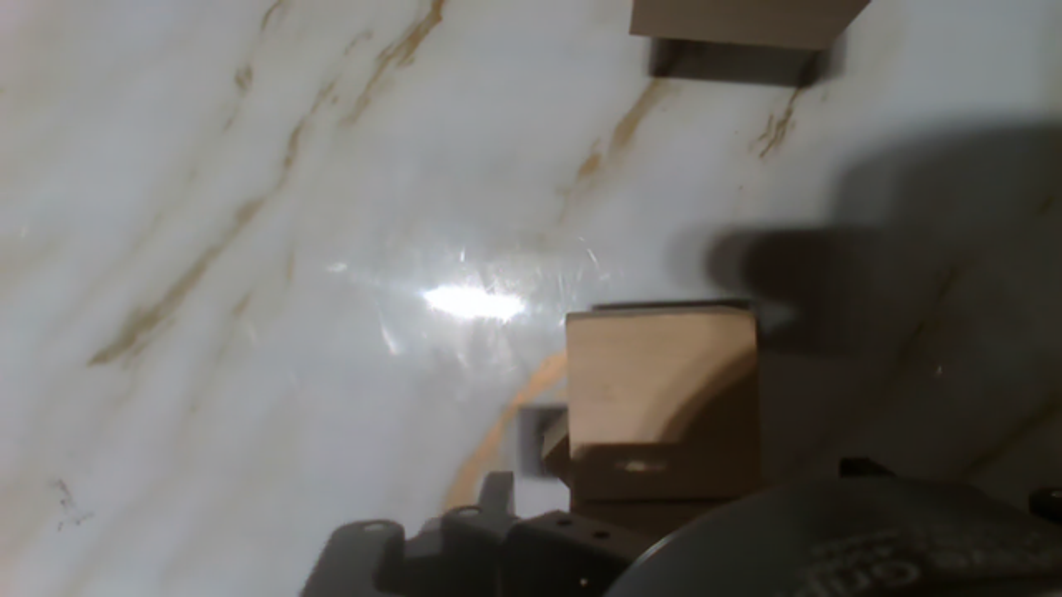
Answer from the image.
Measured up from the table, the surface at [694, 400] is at 3.8 in.
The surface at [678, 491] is 3.8 in above the table.
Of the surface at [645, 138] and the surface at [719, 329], the surface at [719, 329] is higher.
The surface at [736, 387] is 3.8 in above the table.
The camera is 11.6 in above the table.
